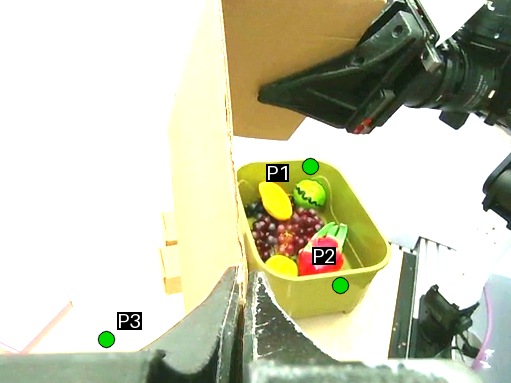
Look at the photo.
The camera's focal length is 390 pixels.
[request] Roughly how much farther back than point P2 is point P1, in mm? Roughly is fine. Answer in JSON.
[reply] {"answer_mm": 278}
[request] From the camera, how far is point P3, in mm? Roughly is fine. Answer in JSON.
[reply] {"answer_mm": 727}
